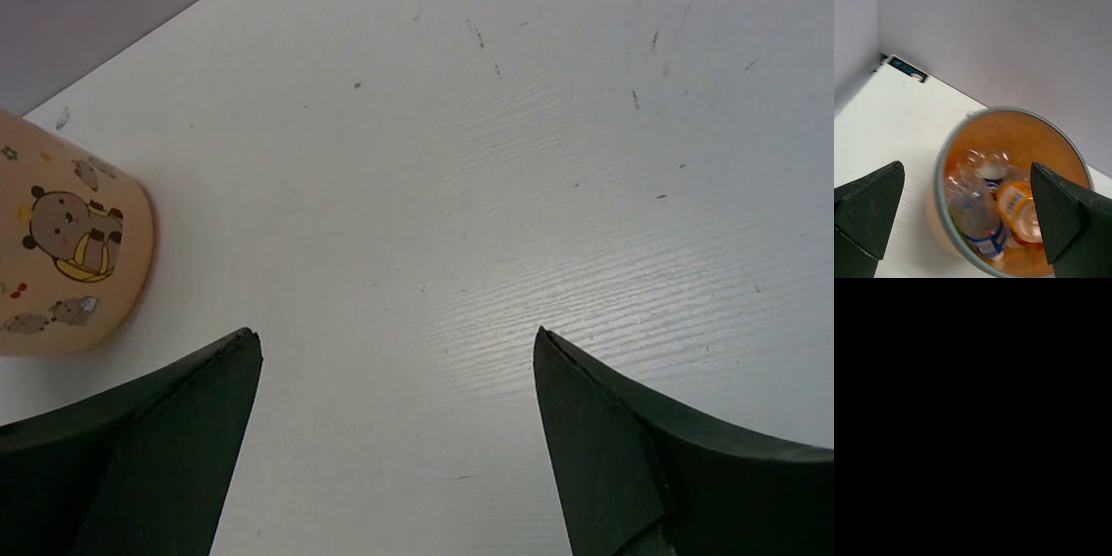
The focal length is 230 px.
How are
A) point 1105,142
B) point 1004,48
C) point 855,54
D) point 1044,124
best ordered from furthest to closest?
1. point 1105,142
2. point 855,54
3. point 1004,48
4. point 1044,124

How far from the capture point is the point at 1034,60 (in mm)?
482

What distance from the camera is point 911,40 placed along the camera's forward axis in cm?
56.0

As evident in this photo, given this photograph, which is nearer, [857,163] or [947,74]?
[857,163]

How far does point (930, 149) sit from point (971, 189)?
0.242m

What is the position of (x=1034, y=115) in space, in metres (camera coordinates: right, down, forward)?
(0.097, -0.038, 0.359)

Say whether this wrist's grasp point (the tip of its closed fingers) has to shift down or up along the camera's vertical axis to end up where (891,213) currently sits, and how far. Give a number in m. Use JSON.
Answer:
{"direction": "down", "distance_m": 0.024}

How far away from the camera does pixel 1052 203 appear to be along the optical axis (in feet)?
0.347

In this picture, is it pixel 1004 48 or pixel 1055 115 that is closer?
pixel 1004 48

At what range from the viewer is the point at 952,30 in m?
0.499

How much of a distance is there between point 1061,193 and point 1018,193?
0.257m

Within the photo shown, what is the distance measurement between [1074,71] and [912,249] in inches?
19.33

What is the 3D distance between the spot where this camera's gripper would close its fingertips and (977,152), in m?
0.266

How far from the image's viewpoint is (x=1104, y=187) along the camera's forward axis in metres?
0.677

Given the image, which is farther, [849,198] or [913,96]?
[913,96]

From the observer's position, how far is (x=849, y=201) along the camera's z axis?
3.39 inches

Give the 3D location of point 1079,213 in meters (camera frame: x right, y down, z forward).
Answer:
(0.037, 0.026, 0.077)

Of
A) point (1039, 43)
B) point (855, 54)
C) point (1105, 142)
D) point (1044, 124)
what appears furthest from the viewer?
point (1105, 142)

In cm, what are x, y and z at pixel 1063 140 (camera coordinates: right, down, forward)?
(14.7, 0.1, 36.6)

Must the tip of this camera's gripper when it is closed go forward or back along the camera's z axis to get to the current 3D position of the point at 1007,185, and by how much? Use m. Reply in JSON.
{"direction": "forward", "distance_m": 0.214}

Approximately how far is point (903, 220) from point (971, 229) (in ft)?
0.721

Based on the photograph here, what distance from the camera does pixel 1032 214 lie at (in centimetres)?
32.5

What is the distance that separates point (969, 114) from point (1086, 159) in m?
0.376

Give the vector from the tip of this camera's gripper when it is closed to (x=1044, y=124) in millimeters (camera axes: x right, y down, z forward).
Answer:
(118, -42, 215)

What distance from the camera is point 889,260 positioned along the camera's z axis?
0.432m

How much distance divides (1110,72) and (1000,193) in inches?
12.75

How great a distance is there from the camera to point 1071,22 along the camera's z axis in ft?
1.301
